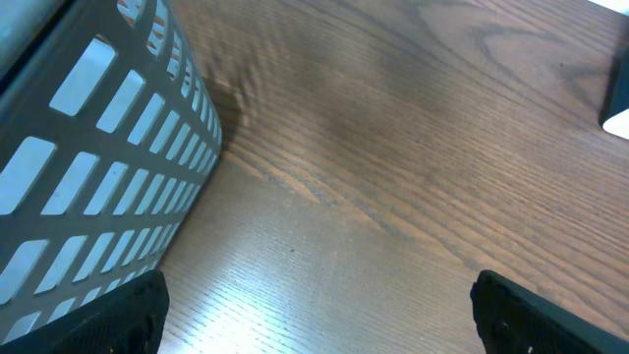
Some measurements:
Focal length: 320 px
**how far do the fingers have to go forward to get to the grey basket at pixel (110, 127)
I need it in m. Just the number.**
0.049

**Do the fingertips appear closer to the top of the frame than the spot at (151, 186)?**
no

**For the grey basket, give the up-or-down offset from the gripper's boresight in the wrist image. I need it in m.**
up by 0.035

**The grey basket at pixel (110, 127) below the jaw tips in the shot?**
no

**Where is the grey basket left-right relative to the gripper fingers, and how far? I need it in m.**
left by 0.080

